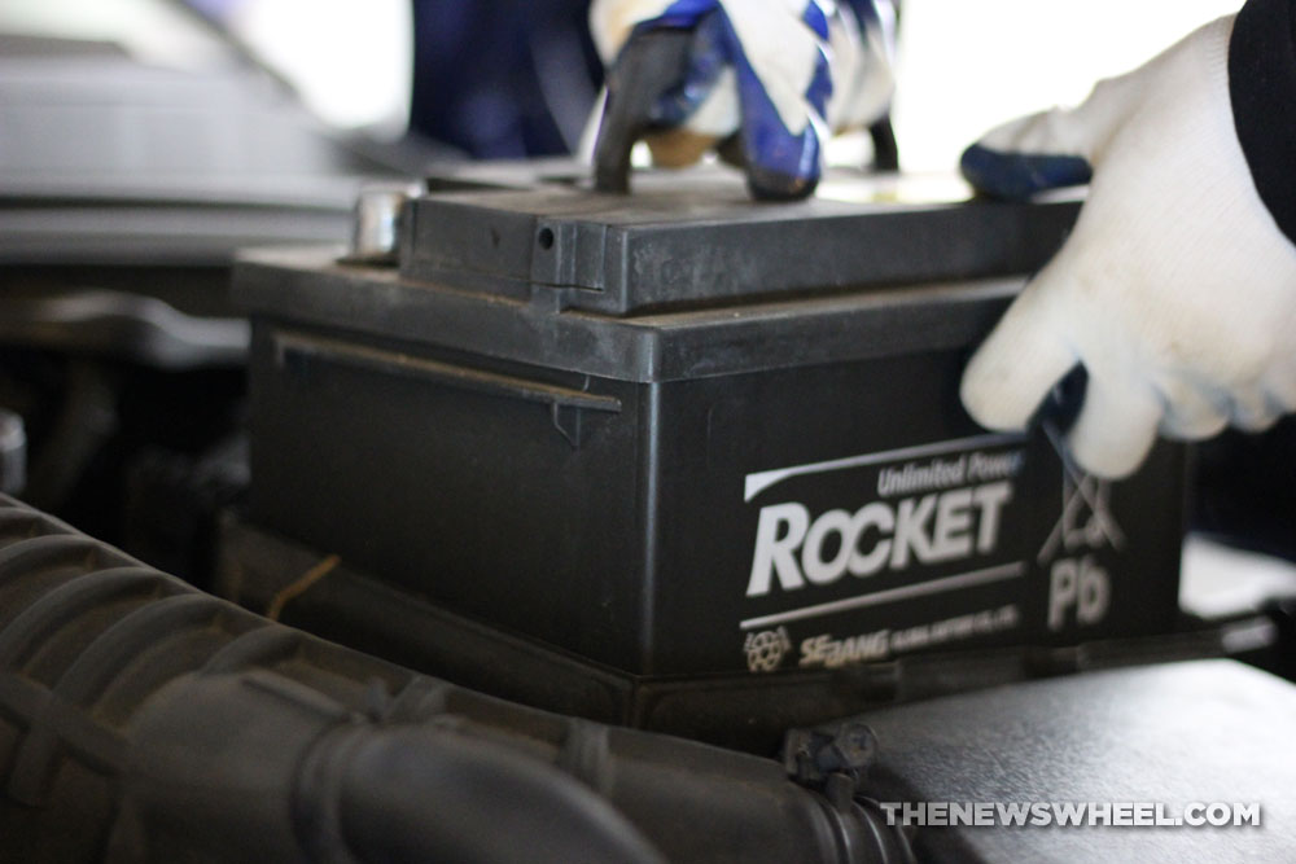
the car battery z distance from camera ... 622 millimeters
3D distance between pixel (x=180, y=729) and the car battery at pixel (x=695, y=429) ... 174 millimeters
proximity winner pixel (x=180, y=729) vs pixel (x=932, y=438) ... pixel (x=180, y=729)
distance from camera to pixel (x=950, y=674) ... 674 millimeters
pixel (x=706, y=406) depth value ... 624 millimeters
